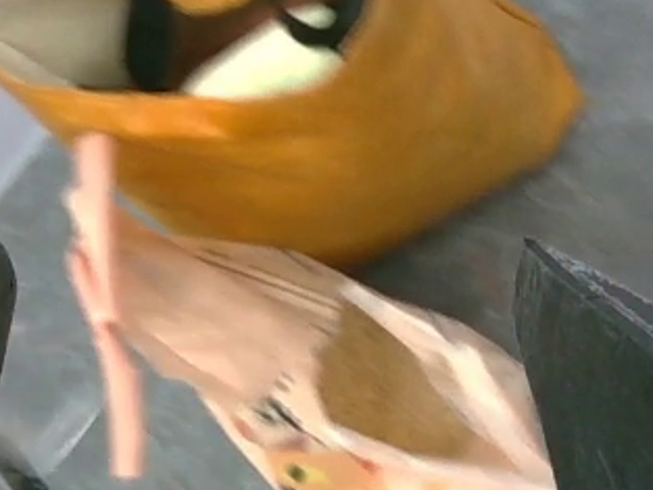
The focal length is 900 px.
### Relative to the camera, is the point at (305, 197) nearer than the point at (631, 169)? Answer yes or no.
yes

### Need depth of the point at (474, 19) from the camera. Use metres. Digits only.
0.481

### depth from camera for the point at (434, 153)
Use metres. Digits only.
0.463

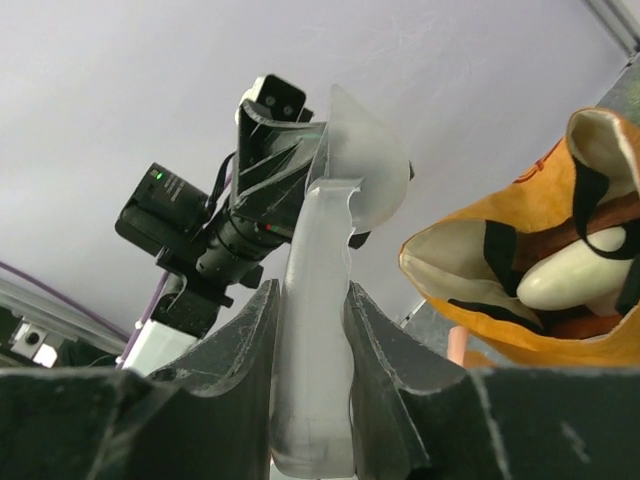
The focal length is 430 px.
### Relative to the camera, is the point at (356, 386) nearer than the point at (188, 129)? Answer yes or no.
yes

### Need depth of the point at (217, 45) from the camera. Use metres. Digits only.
0.677

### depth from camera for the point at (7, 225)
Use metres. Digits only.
0.739

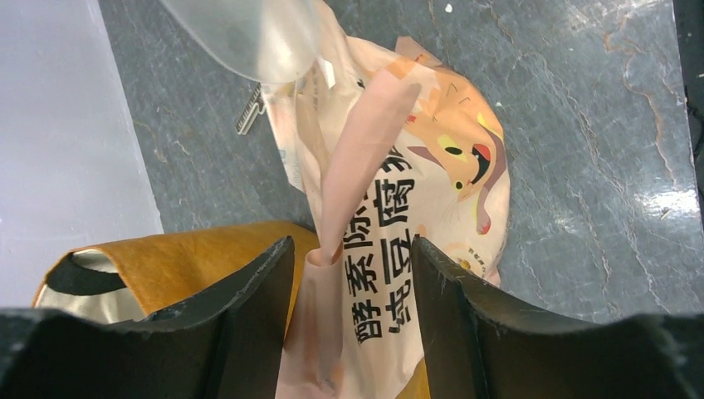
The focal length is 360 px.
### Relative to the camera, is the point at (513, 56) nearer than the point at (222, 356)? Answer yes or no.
no

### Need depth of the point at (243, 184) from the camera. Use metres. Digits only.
0.503

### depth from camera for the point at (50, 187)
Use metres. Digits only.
0.521

